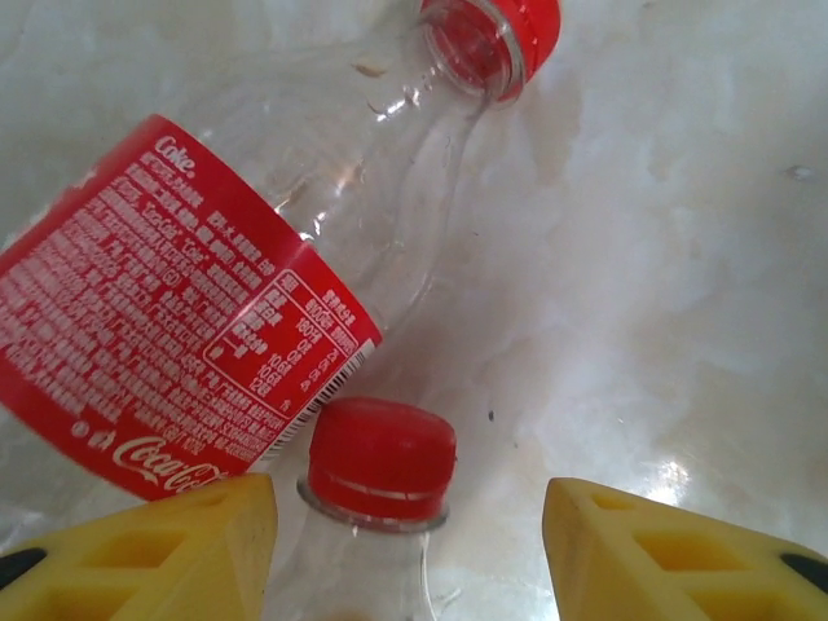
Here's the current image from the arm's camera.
Going by the picture, should the Coca-Cola bottle located at (168, 337) be shifted right or left to make it more off-centre?
left

If a spotlight sweeping sideways lit the red-capped bottle located at (382, 459) first and then the Coca-Cola bottle located at (168, 337), which way was it moving, right or left?
left

With y measured upward from the image's bottom edge, is the y of the Coca-Cola bottle located at (168, 337) less than the y of the red-capped bottle located at (382, 459)?
no

